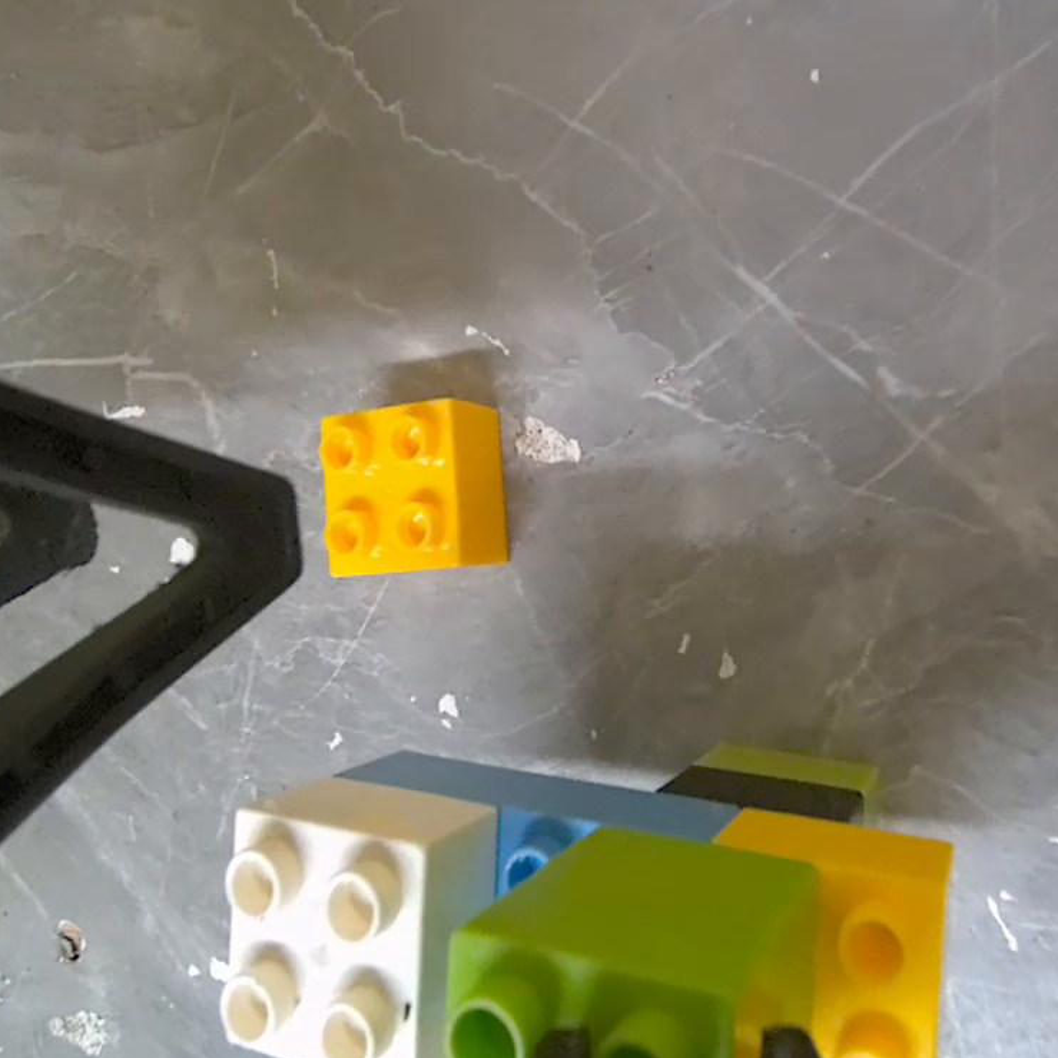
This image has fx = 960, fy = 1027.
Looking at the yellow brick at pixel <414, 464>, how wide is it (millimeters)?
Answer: That'd be about 33 mm.
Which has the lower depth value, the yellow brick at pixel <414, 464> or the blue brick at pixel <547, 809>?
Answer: The blue brick, I think.
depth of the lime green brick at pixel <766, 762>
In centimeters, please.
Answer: 16.7 cm or so.
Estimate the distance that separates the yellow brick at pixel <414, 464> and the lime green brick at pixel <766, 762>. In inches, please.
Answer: Best guess: 3.2 in.
